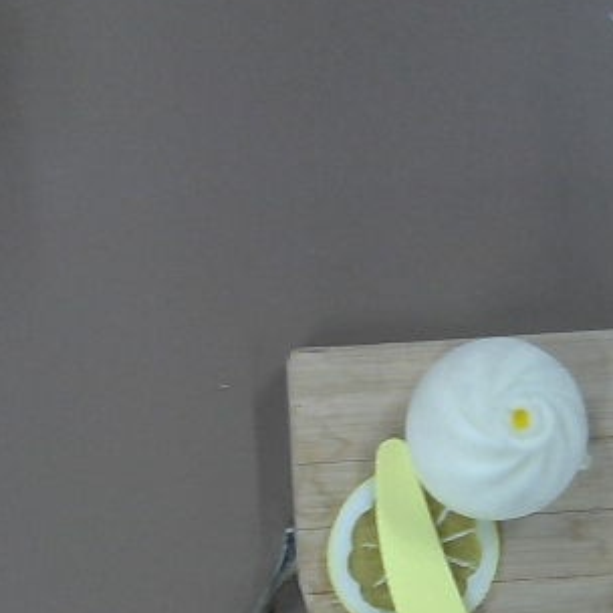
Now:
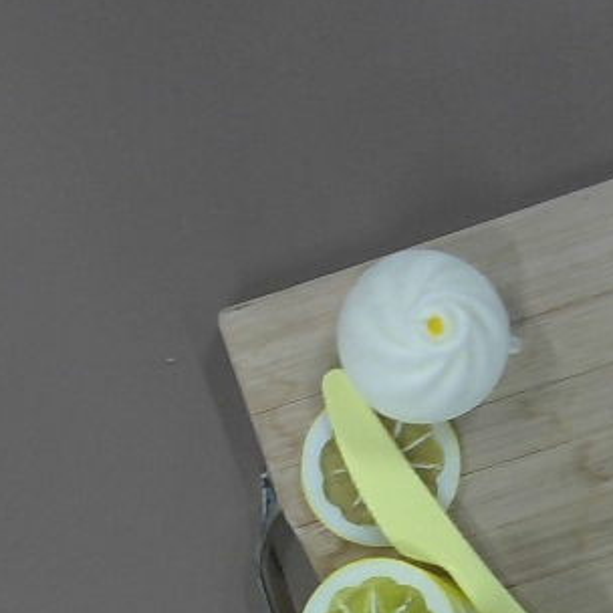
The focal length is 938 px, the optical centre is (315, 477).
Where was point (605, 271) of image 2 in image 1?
out of view
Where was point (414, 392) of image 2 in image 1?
[476, 482]
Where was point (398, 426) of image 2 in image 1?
[443, 514]
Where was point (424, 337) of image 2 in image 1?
[506, 428]
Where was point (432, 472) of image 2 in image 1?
[465, 571]
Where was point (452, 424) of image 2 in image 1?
[499, 526]
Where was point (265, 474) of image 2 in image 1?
[290, 530]
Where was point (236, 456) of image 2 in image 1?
[261, 500]
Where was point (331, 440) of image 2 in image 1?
[370, 511]
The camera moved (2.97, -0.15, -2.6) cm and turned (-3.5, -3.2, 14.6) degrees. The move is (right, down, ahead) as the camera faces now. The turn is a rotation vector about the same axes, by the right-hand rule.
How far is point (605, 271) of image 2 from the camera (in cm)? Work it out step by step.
Match in image 1: out of view, so can't triangulate
Estimated depth: about 34.6 cm
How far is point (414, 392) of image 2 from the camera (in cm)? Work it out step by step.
Match in image 1: (476, 482)
Lens distortion: small
With the camera's turn undone = (476, 482) rotated by (3.5, 3.2, -14.6) degrees = (519, 377)
Disparity in x = 519 - 414 = 105 px
Pixels from centre = 519 - 315 = 204 px
Depth = (focal length * move right - pixels from centre * move ahead) / disparity = (938 * 2.97 - 204 * (-2.6)) / 105 = (2785.86 - (-530.4)) / 105 = 3316.26 / 105 = 31.6 cm
